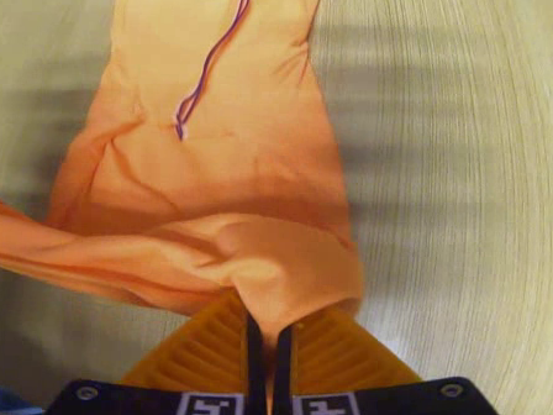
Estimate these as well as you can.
Input: Camera distance of pixel (30, 100), in inches? Return JSON.
Output: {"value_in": 14.5}
Input: Report the depth value at the counter located at (531, 138). Use inches. Return JSON.
Output: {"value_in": 11.0}
Input: Along the viewing direction, how far away is pixel (251, 364), in inches? Return JSON.
Output: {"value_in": 4.2}
Input: At what distance from the camera does pixel (283, 117) appear, in inches? Return JSON.
Output: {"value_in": 12.3}
Input: How far does the camera sit from pixel (377, 278), in inches? Return JSON.
Output: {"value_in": 11.1}
Input: What's the camera's distance to pixel (168, 104), in inches? Return JSON.
Output: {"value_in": 12.9}
